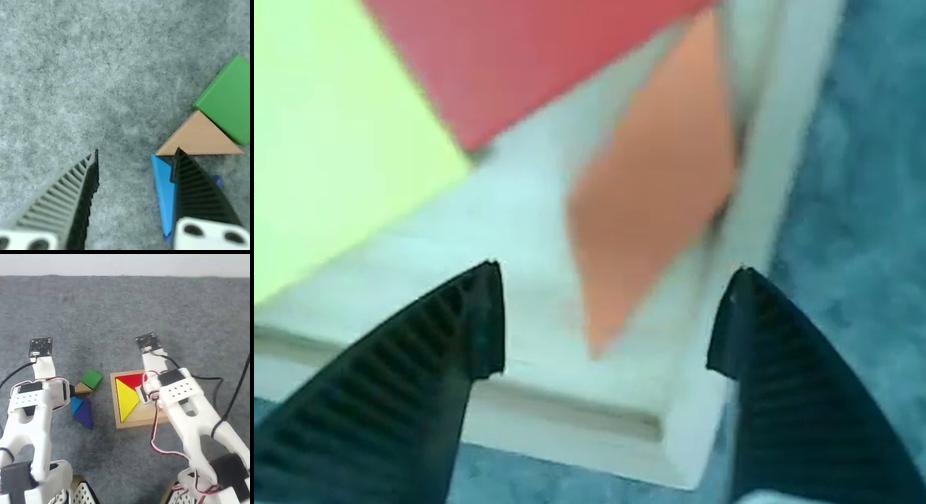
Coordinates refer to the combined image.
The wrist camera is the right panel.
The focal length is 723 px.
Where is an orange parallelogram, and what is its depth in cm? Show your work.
Pixel: (657, 171)
Opposite edges: (603, 145), (712, 220)
Size in the image = √((712 − 603)² + (220 − 145)²) = 132 px
Real size ≈ 2.8 cm
Depth = focal length × real size / size in the image = 723 × 2.8 / 132 = 15.3 cm
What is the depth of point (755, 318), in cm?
11.1
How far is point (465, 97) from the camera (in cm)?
14.4
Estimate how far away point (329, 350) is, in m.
0.160
